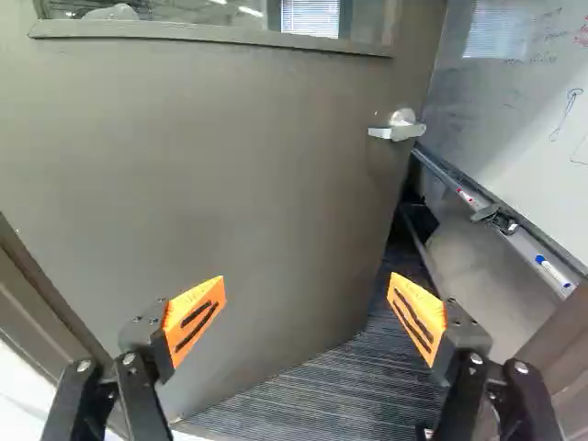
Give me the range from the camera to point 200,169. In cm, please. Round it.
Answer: 44 cm
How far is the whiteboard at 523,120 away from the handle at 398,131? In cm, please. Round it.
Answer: 65 cm
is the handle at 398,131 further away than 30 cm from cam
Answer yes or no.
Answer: Yes
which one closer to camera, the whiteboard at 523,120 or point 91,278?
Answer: Point 91,278
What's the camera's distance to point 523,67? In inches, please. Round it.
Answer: 30 in
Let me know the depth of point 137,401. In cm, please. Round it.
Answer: 8 cm
